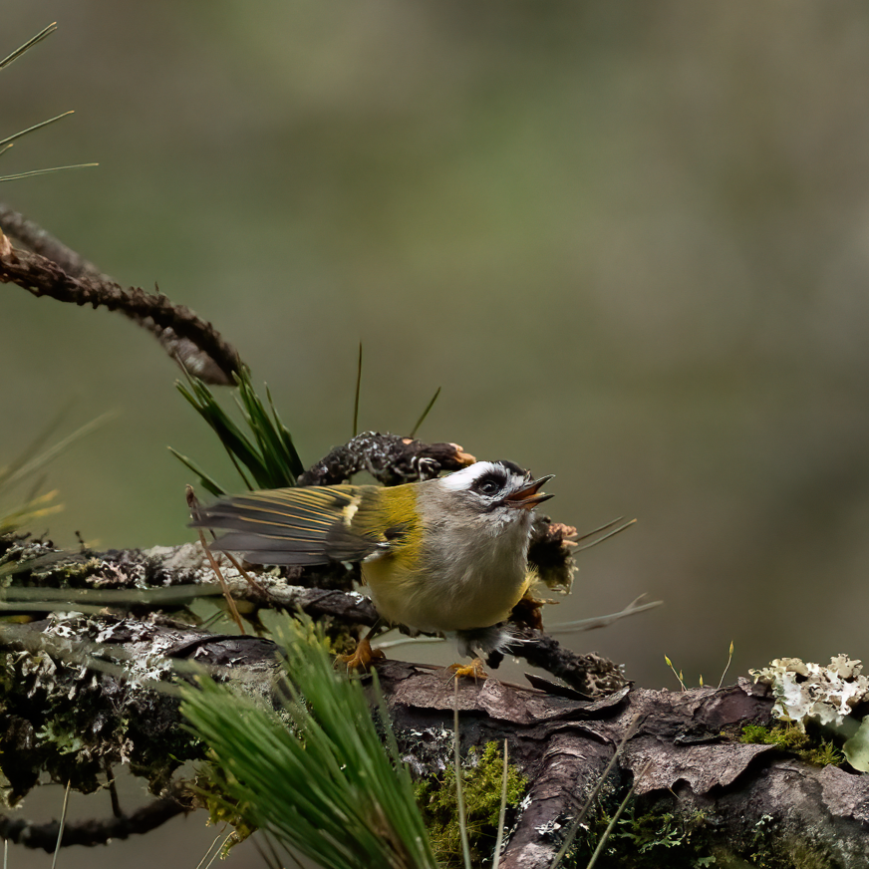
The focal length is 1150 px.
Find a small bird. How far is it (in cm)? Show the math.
Location: (405, 541)
Endpoints: (195, 520), (523, 555)
Size in the image = √((523 − 195)² + (555 − 520)²) = 330 px
True size ≈ 7.7 cm
Depth = focal length × true size ÷ size in the image = 1150 × 7.7 ÷ 330 = 26.8 cm
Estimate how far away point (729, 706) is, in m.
0.206
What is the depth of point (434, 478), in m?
0.290
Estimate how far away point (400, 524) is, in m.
0.281
